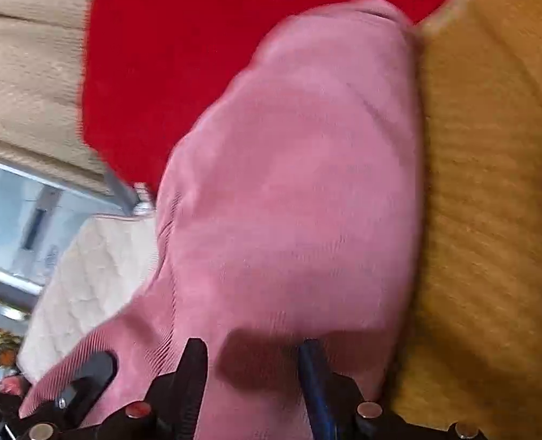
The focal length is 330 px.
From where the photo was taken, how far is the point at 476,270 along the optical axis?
0.411 feet

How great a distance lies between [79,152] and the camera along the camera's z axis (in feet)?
3.781

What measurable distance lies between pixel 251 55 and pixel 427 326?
1.233 feet

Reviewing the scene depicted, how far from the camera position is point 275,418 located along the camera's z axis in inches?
4.32

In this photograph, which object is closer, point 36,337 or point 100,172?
point 36,337

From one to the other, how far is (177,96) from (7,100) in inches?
36.91

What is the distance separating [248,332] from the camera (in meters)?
0.124

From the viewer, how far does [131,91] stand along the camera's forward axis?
593 millimetres

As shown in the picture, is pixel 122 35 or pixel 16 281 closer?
pixel 122 35

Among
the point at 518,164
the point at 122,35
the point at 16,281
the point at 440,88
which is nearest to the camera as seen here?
the point at 518,164

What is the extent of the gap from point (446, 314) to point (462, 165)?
0.253 ft

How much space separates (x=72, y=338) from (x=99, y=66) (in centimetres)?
65.3

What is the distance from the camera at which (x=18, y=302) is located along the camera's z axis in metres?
1.174

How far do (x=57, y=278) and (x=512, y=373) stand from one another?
985mm

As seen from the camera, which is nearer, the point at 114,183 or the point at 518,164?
the point at 518,164

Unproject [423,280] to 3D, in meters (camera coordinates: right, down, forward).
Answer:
(0.078, 0.029, 0.153)

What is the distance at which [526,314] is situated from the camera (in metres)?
0.094

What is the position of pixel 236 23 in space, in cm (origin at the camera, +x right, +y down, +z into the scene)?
(-4.0, -25.9, 37.5)

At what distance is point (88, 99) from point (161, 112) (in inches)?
12.77

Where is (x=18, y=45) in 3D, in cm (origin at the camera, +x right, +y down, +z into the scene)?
(-78.8, -60.2, 72.3)

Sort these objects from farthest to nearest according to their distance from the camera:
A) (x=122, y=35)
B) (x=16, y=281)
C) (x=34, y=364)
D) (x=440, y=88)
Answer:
(x=16, y=281), (x=34, y=364), (x=122, y=35), (x=440, y=88)

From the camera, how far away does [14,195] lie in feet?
3.579

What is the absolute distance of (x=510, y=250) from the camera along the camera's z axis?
0.111 metres
